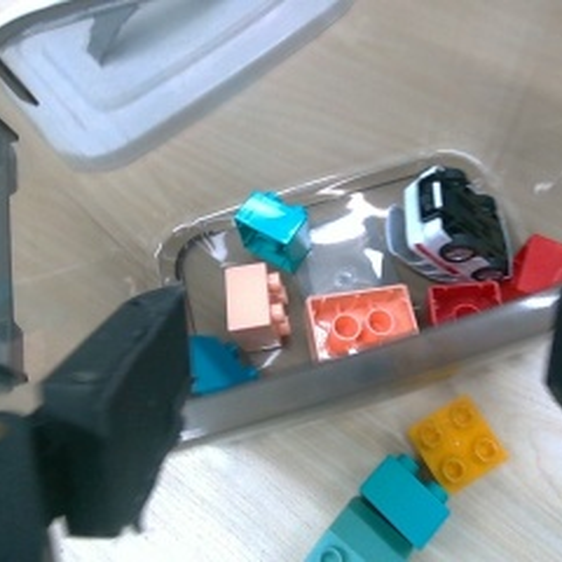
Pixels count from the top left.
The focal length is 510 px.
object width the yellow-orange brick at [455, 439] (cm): 3.1
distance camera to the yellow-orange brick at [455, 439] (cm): 21.6
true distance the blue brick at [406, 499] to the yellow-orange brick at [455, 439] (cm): 3.5
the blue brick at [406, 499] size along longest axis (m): 0.032
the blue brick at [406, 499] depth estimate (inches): 7.8
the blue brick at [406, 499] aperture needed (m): 0.019
